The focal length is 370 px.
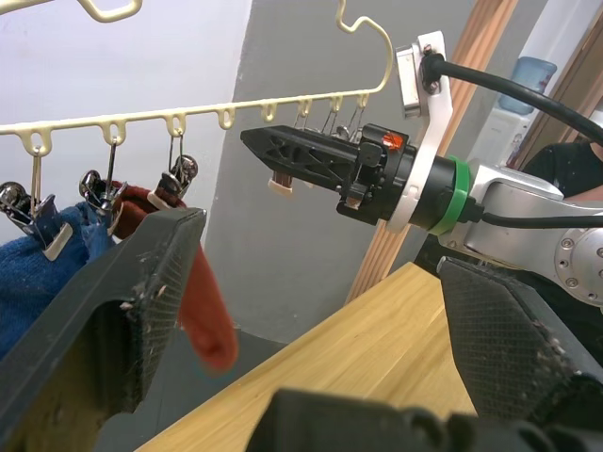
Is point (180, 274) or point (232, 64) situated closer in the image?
point (180, 274)

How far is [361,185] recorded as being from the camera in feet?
0.706

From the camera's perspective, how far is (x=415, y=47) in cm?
19.5

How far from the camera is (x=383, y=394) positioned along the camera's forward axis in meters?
0.444

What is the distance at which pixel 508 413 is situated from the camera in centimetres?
7.2

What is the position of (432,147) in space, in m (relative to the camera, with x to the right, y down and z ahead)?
(0.075, -0.045, 0.209)

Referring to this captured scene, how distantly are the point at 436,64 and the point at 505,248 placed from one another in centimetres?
11.9

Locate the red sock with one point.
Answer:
(203, 300)

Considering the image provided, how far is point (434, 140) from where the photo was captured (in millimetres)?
208

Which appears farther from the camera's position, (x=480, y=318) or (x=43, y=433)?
(x=480, y=318)

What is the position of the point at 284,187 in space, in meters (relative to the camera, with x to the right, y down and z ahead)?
(-0.011, -0.025, 0.242)

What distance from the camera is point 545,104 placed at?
0.163 metres

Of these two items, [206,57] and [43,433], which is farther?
[206,57]

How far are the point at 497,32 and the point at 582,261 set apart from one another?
13.93 inches

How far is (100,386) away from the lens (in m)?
0.065

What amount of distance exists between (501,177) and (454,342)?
0.154m

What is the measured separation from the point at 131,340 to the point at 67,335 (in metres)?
0.010

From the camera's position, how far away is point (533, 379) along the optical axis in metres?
0.067
